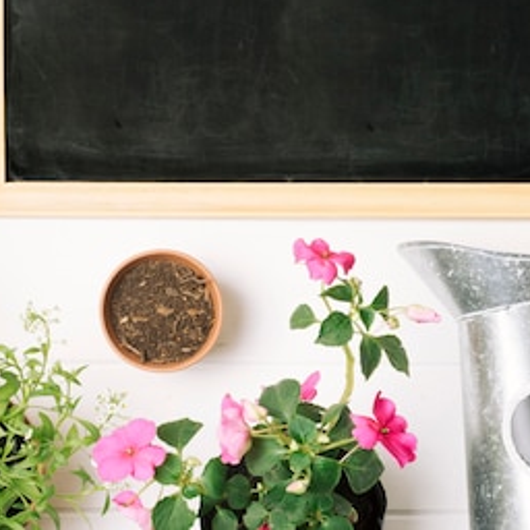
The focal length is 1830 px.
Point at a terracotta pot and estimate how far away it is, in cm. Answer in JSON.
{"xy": [162, 311], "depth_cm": 112.2}
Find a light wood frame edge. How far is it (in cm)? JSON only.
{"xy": [292, 195], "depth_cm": 114.8}
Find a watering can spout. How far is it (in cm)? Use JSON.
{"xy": [487, 276], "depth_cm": 108.7}
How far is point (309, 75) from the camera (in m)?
1.153
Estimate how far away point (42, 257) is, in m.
1.156
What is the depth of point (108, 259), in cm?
115.5
